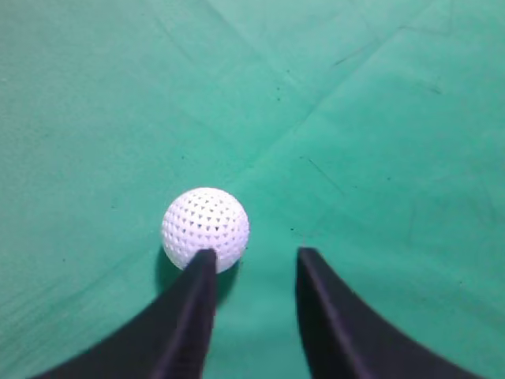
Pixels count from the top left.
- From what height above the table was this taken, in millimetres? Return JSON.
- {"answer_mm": 207}
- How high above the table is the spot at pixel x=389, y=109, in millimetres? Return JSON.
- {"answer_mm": 0}
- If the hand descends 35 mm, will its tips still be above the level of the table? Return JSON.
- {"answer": true}
